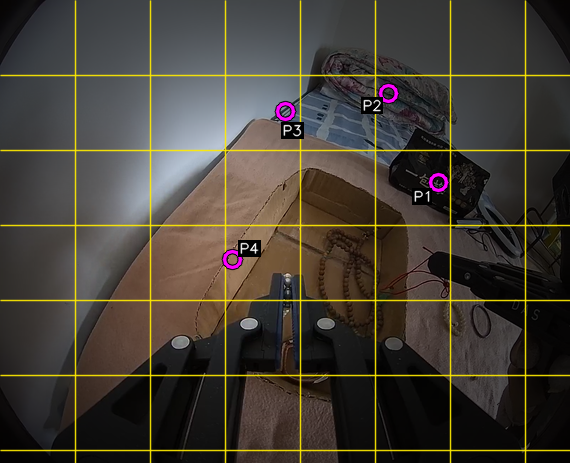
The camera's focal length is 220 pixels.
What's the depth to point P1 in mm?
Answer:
398 mm
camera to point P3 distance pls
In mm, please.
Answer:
685 mm
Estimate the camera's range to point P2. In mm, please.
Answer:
843 mm
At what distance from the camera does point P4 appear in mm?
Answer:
191 mm
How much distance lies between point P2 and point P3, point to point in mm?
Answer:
581 mm
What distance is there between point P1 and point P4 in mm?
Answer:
458 mm
